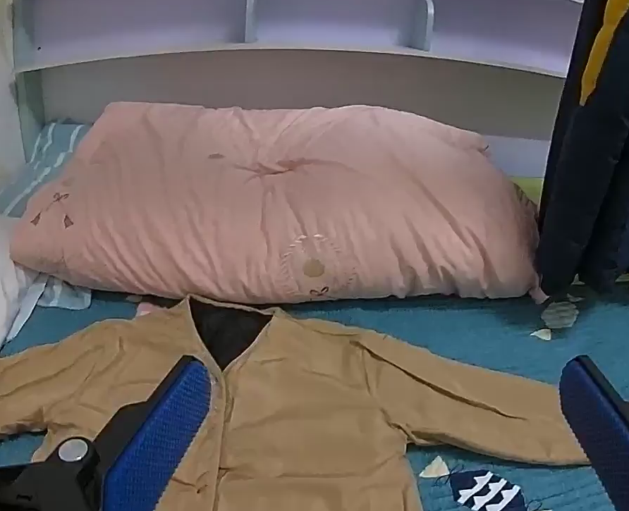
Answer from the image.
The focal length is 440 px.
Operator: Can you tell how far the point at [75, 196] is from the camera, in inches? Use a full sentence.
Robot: The z-distance from the camera to the point at [75, 196] is 27.4 inches.
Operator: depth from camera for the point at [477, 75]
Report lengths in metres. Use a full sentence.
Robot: In camera coordinates, the point at [477, 75] has a depth of 1.115 metres.
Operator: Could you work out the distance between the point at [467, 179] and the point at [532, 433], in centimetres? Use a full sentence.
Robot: The direct distance between the point at [467, 179] and the point at [532, 433] works out to 44.2 centimetres.
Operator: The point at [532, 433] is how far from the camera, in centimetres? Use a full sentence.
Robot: The distance from the camera to the point at [532, 433] is 48.3 centimetres.
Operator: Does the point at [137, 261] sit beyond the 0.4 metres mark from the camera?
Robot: yes
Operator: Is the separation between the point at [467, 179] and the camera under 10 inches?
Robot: no
